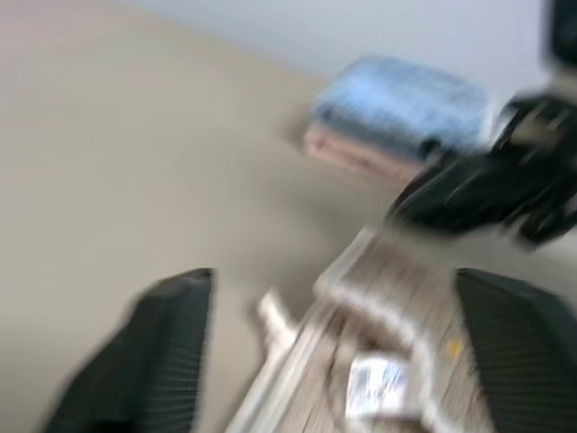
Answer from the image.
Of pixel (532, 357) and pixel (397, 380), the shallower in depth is pixel (532, 357).
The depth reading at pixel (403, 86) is 419 mm.
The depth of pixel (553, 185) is 203 mm.
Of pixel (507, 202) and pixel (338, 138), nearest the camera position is pixel (507, 202).
